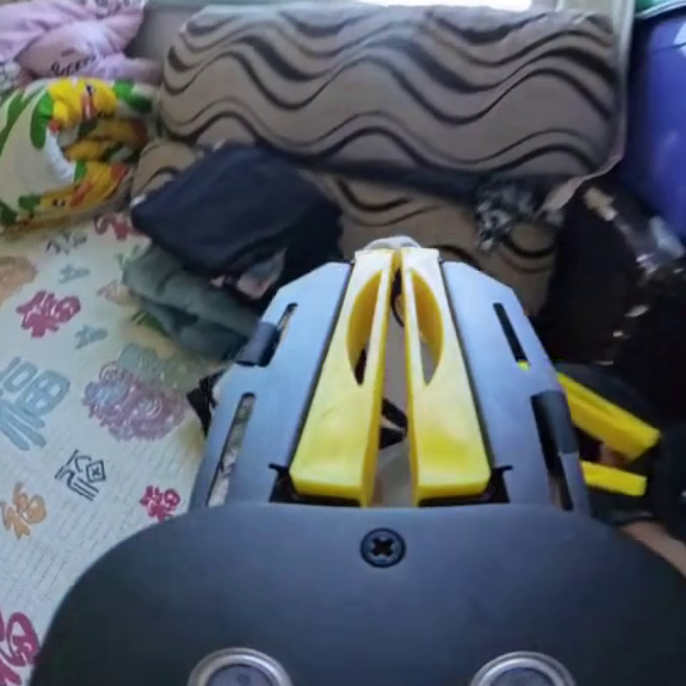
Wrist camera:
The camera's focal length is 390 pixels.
The distance of the surface at (646, 117) from the surface at (101, 6) is about 63.5 inches.
The distance between the lens and the surface at (219, 337) is 30.4 inches.
distance from the surface at (212, 96) to the surface at (82, 316) is roughly 25.4 inches
Relative to the camera, the surface at (575, 66) sits at a depth of 22.3 inches.
In this image, the depth of the surface at (82, 316) is roughly 31.3 inches.
The depth at the surface at (101, 6) is 33.2 inches.
